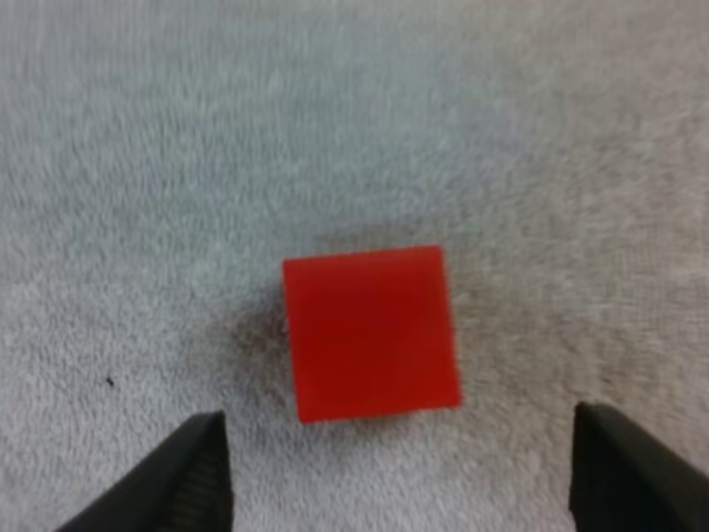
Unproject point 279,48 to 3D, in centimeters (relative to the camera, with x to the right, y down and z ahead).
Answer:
(-2.2, -6.1, 18.2)

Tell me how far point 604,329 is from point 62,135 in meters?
0.15

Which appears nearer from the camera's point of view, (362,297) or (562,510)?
(362,297)

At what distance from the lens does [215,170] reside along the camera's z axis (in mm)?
181

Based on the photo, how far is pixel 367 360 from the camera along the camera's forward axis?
0.14 metres

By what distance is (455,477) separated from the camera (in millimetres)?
182

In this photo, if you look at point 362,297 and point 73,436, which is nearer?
point 362,297

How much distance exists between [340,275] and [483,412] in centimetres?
6.6

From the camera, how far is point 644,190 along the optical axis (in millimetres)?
184

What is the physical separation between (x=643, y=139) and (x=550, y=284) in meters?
0.05

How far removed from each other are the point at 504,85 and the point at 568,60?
0.02 metres

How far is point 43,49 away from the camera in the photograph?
180 millimetres

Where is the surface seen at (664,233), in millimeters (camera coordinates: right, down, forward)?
(82, -12, 185)

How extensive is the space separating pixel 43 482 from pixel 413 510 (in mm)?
98

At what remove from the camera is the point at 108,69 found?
180mm

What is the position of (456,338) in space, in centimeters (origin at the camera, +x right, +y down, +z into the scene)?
(2.6, 1.7, 18.3)

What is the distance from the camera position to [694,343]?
0.606 ft

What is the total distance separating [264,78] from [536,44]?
0.07 meters

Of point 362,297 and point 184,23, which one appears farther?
point 184,23

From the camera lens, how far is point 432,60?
0.600ft

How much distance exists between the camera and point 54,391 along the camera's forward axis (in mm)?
179
